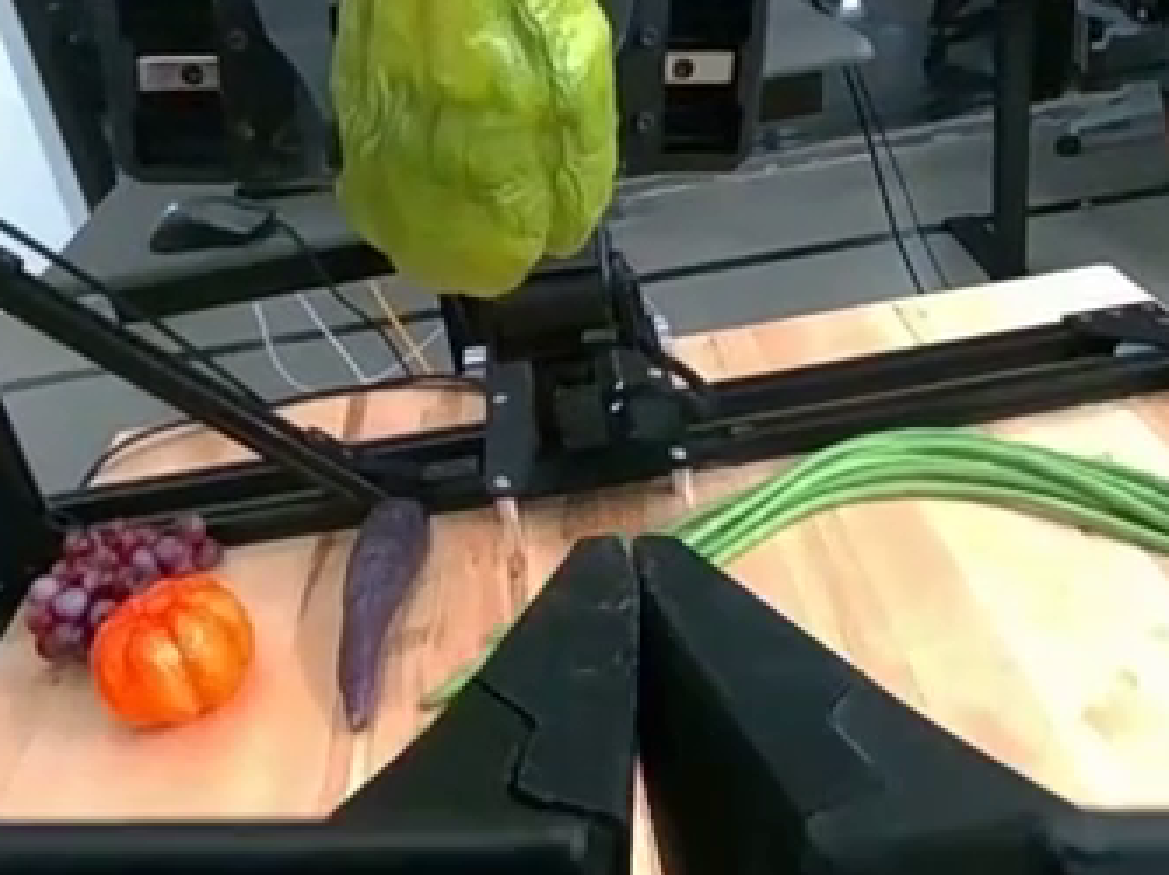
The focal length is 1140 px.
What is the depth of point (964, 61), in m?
3.711
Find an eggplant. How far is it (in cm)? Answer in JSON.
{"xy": [386, 561], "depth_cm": 64.3}
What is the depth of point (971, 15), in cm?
364.1
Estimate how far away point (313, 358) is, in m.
2.817
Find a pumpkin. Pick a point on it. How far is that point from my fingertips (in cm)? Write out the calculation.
Where the fingertips would meet: at (646, 579), depth ≈ 10.9 cm
Pumpkin: at (176, 642), depth ≈ 56.1 cm
Forward = object depth - fingertip depth = 56.1 - 10.9 = 45.2 cm
Right of the fingertips ≈ -19.0 cm
Down from the fingertips ≈ 10.9 cm
Distance = √(forward² + right² + down²) = √(45.2² + (-19.0)² + 10.9²) = 50.2 cm
